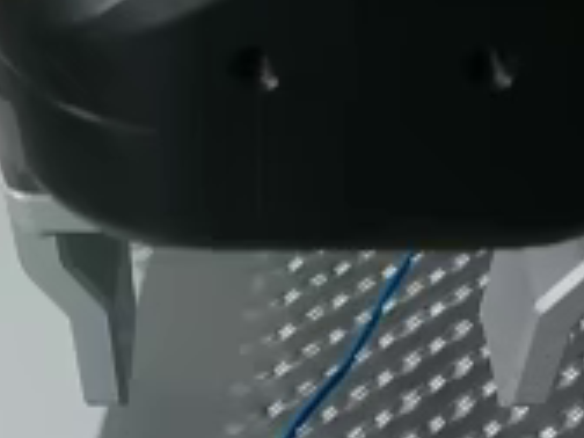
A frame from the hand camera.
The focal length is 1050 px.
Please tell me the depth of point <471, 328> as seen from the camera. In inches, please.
about 16.8 in

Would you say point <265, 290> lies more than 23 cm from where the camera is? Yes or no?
yes

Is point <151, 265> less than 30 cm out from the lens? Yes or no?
no

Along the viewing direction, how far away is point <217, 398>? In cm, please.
about 39.3 cm

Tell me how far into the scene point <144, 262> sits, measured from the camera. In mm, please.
about 454 mm

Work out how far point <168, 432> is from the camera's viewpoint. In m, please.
about 0.380 m

